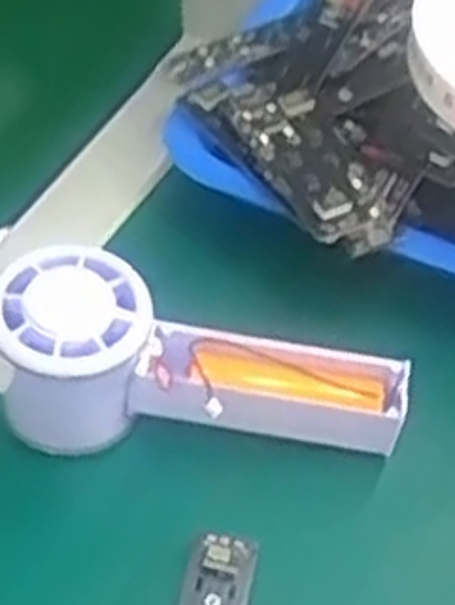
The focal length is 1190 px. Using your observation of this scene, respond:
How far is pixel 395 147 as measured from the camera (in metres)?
0.502

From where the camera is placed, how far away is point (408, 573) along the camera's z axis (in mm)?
424

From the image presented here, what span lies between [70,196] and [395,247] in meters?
0.148

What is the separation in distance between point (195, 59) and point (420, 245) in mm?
147

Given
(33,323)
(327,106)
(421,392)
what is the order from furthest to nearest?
(327,106)
(421,392)
(33,323)

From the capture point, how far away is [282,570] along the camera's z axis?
0.425 m

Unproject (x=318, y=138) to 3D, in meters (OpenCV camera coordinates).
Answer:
(0.036, -0.065, 0.499)

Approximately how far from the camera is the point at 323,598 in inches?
16.60

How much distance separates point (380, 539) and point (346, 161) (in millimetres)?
156

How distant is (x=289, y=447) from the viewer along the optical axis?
1.455ft

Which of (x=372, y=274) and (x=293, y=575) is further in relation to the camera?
(x=372, y=274)

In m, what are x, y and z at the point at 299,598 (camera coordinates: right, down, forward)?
(0.026, 0.107, 0.423)

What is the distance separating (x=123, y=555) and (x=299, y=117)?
19.3 centimetres

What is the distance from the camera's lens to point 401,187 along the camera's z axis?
48.7 cm

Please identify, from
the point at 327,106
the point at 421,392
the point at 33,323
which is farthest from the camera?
the point at 327,106

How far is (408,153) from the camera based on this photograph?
1.630 ft

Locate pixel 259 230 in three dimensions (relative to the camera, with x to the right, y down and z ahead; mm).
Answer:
(13, -29, 494)

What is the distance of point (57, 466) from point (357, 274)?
140mm

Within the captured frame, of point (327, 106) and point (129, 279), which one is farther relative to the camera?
point (327, 106)

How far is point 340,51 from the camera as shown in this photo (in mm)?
534

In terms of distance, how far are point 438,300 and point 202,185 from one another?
0.107m

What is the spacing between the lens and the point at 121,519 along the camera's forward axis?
17.54 inches
